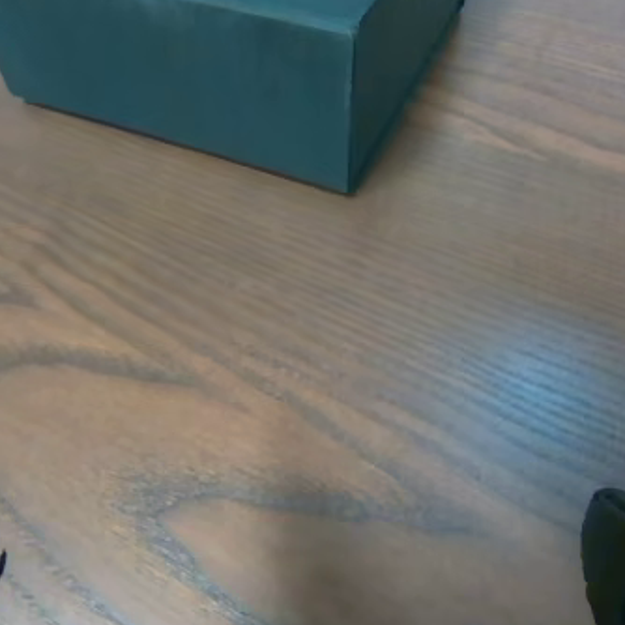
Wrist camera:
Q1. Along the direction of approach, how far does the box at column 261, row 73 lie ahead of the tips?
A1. Only counting the approach direction, the box at column 261, row 73 is forward of the fingertip plane by 19.1 cm.

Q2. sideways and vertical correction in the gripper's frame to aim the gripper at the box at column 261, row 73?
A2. To center the box at column 261, row 73 on the tool axis, the gripper moves 0.8 cm left and 5.9 cm up.

